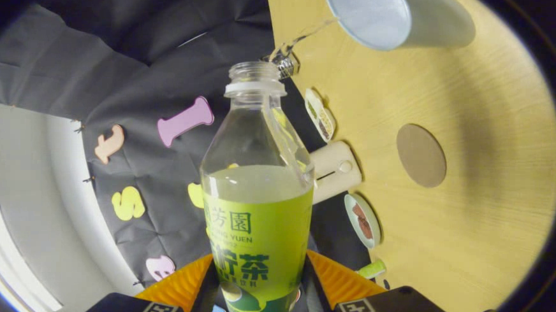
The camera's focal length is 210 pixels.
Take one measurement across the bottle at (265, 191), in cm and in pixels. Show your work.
Physical span: about 5.2 cm
Edge pixels: (203, 198), (312, 187)
Apparent span = sqrt((312 - 203)^2 + (198 - 187)^2) = 110 px
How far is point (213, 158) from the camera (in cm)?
9.5
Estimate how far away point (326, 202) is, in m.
0.736
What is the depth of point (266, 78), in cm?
9.7
